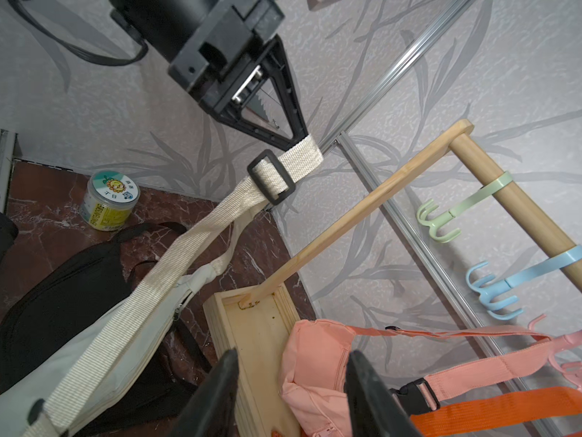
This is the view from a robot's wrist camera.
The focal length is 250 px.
If the cream strap located at (x=246, y=201) and the blue hook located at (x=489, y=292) are sorted by x with reverse=False, which ends up last, the cream strap located at (x=246, y=201) or the blue hook?
(a) the blue hook
(b) the cream strap
(a) the blue hook
If the cream strap located at (x=246, y=201) should be pushed away from the blue hook, do the fingers go on its left or right side in the camera image?
(a) right
(b) left
(a) right
Sorting items by how far they are from the camera, farthest first, does the cream strap located at (x=246, y=201) come after the blue hook?
(a) no
(b) yes
(b) yes
If you swept your eyes up from the bottom edge of the picture, which of the bright orange webbing strap located at (x=518, y=407) or the cream strap located at (x=246, y=201) would you come to first?
(a) the bright orange webbing strap
(b) the cream strap
(a) the bright orange webbing strap
If the image is covered over from the bottom upward, is the cream strap located at (x=246, y=201) hidden before the bright orange webbing strap located at (x=518, y=407)?
(a) no
(b) yes
(a) no
